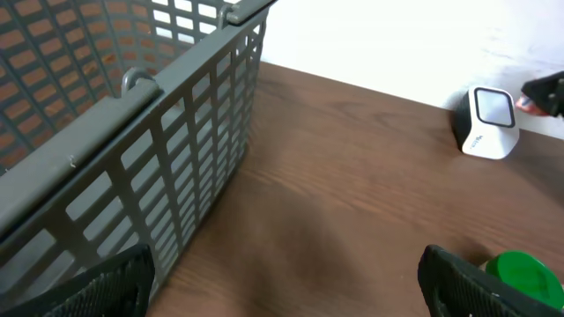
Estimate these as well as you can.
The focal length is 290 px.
Q: Estimate depth: the spot at pixel column 94, row 16.
A. 0.387 m
B. 0.094 m
C. 0.046 m
D. 0.191 m
A: A.
Q: Depth of the spot at pixel column 71, row 136 from the viewer?
A. 0.026 m
B. 0.053 m
C. 0.109 m
A: C.
Q: Is the spot at pixel column 101, row 245 more remote from the camera than the spot at pixel column 308, row 21?
A. No
B. Yes
A: A.
Q: Estimate the true distance between the spot at pixel column 94, row 16 and the spot at pixel column 387, row 240.
A. 0.512 m
B. 0.286 m
A: A.
Q: Give the 3D distance separating the spot at pixel column 101, row 245 and the spot at pixel column 71, row 136.
A. 0.097 m
B. 0.213 m
C. 1.025 m
D. 0.467 m
A: A.
